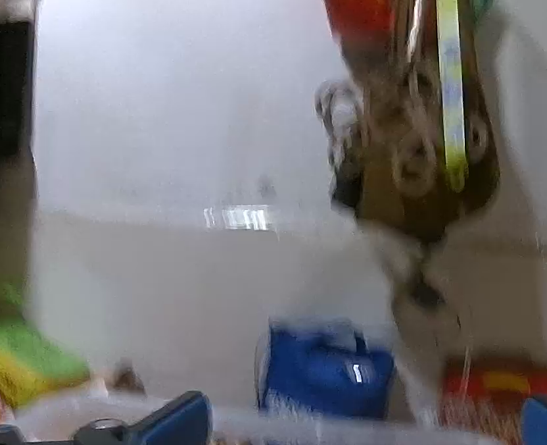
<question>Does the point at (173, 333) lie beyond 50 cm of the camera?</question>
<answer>Yes</answer>
